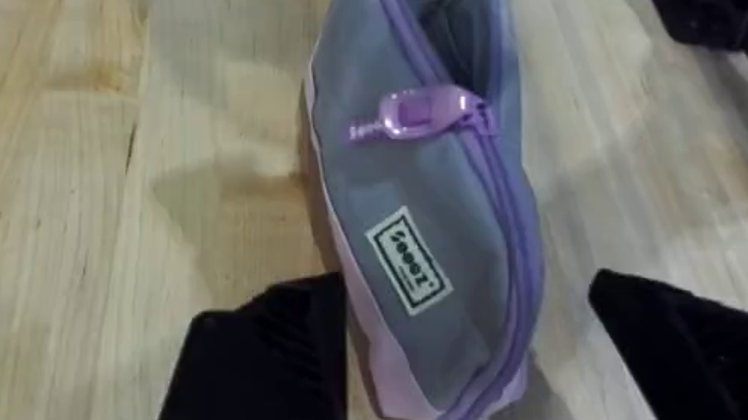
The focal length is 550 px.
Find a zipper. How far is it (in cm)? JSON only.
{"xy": [485, 387], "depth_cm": 20.4}
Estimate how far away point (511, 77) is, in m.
0.222
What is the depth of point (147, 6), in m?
0.323
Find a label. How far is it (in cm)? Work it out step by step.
Location: (411, 266)
Edge pixels: (383, 220), (433, 304)
Size in the image = √((433 - 383)² + (304 - 220)²) = 98 px
Actual size ≈ 4.0 cm
Depth = focal length × actual size / size in the image = 550 × 4.0 / 98 = 22.4 cm
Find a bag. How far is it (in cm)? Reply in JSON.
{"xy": [414, 73], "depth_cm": 20.7}
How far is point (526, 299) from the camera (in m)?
0.187
